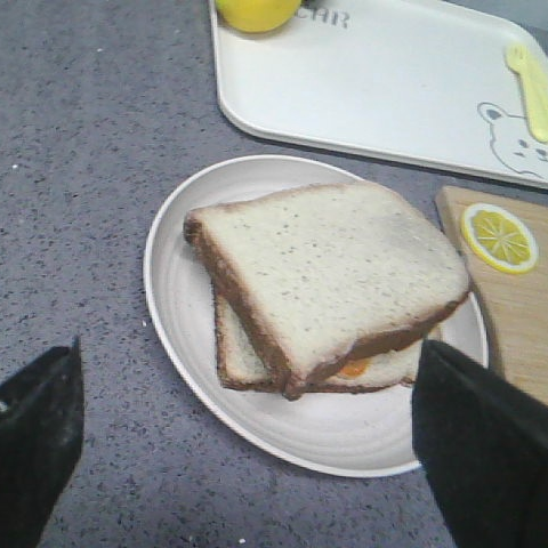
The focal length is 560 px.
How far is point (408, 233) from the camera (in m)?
0.321
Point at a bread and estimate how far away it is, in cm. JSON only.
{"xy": [335, 274], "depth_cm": 28.4}
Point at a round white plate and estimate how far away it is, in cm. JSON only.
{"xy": [340, 434], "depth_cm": 28.5}
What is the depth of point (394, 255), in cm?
30.6
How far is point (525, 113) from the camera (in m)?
0.544
